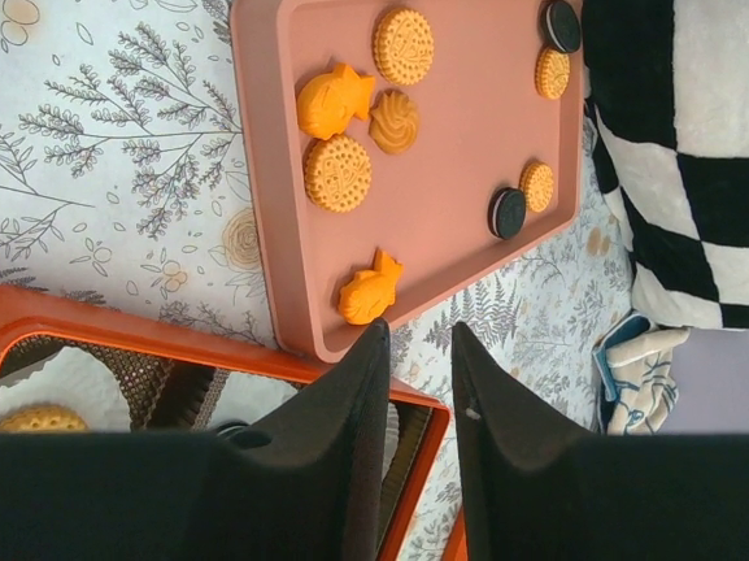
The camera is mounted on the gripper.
- To push the orange box @ column 8, row 314 off the nearer of the photo's left and right edges, which side of it do I poke, left or right?
- Right.
- From the middle of the image, which direction, right or left, should a sideways sweep go so that it meets the orange box @ column 8, row 314 on its way to the border?
- Left.
